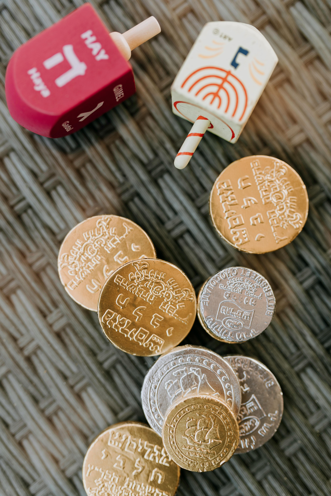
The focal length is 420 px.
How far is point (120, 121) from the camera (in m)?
0.18
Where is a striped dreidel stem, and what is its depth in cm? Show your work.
Location: (191, 142)
Opposite edges: (177, 168), (205, 117)
Size in the image = √((205 − 177)² + (168 − 117)²) = 58 px
Physical size ≈ 2.1 cm
Depth = focal length × physical size / size in the image = 420 × 2.1 / 58 = 15.2 cm
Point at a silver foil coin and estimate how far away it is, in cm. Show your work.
Location: (187, 381)
Opposite edges: (141, 393), (232, 369)
Size in the image = √((232 − 141)² + (393 − 369)²) = 94 px
Physical size ≈ 3.6 cm
Depth = focal length × physical size / size in the image = 420 × 3.6 / 94 = 16.1 cm
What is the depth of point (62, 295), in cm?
18.1
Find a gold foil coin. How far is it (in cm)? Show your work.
Location: (259, 204)
Opposite edges: (210, 212), (306, 196)
Size in the image = √((306 − 210)² + (212 − 196)²) = 97 px
Physical size ≈ 4.0 cm
Depth = focal length × physical size / size in the image = 420 × 4.0 / 97 = 17.3 cm
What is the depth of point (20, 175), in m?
0.18
